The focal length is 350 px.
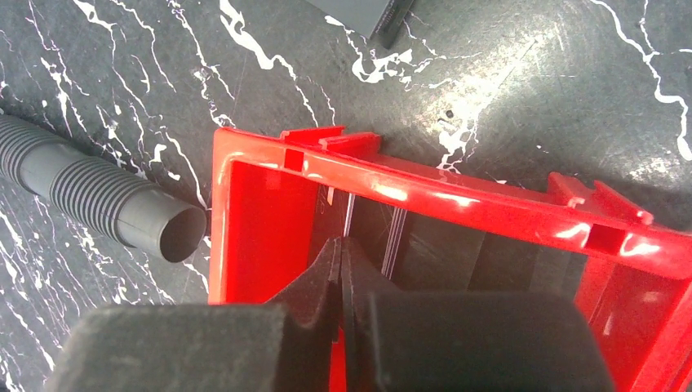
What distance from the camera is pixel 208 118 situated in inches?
8.87

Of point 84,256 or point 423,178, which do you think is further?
point 84,256

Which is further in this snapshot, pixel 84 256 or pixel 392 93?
pixel 84 256

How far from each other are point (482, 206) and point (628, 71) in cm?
10.0

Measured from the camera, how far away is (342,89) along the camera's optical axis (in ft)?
0.610

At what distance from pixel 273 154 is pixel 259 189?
0.104ft

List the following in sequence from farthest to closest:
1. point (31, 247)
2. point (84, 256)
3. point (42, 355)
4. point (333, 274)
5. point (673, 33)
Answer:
point (42, 355)
point (31, 247)
point (84, 256)
point (673, 33)
point (333, 274)

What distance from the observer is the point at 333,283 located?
0.304 feet

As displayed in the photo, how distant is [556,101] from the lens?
149 mm

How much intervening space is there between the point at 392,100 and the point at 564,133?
0.078 metres

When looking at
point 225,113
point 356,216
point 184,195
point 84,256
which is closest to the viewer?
point 356,216

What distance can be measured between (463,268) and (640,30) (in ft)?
0.398

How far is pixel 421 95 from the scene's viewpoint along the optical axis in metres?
0.171

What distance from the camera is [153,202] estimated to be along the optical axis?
21.8 cm

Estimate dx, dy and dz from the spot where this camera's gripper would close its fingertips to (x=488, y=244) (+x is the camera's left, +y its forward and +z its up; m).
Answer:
(-0.071, 0.022, -0.003)

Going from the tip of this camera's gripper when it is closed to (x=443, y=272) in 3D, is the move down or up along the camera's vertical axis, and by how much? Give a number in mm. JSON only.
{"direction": "down", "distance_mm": 19}

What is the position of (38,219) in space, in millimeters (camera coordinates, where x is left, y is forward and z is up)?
(295, 335, -19)

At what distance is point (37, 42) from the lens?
27.8 centimetres

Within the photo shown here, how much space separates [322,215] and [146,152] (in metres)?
0.149

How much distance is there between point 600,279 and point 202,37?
241mm

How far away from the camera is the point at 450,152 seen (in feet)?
0.561

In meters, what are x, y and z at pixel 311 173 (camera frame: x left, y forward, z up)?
(0.011, 0.114, 0.008)

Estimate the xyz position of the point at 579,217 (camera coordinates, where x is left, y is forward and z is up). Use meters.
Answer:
(-0.058, 0.087, -0.004)

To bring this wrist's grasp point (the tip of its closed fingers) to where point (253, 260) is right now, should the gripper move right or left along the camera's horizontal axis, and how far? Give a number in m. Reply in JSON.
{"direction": "left", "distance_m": 0.040}

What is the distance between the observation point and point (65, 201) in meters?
0.230

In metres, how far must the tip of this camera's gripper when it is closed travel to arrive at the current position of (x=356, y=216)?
0.047

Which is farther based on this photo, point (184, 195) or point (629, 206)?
point (184, 195)
